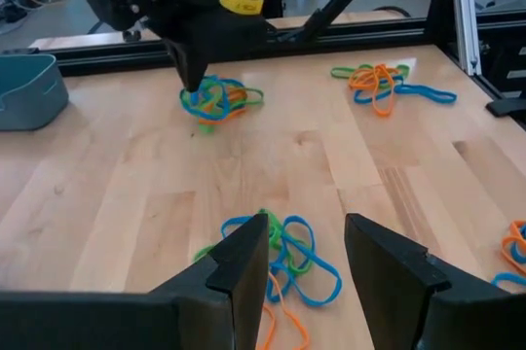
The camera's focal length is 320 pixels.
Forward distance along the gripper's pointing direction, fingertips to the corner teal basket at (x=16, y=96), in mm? 283 millimeters
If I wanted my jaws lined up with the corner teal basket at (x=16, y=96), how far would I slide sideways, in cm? 32.3 centimeters to the left
